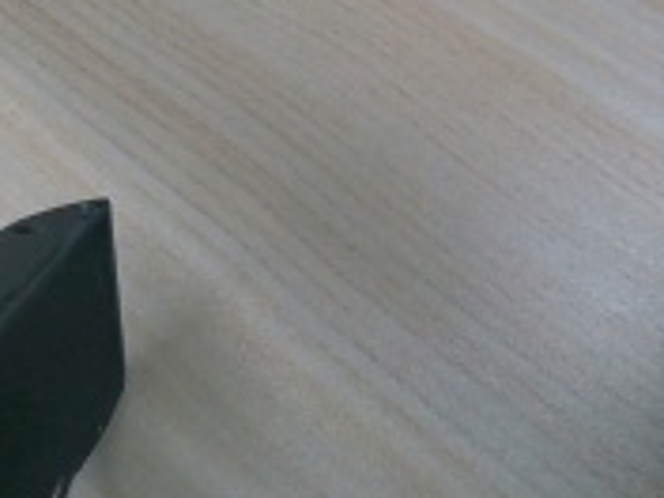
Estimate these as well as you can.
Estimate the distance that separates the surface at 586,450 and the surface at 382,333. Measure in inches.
1.1

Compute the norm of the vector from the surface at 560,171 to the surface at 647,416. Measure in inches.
1.4

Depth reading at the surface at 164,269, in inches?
4.4

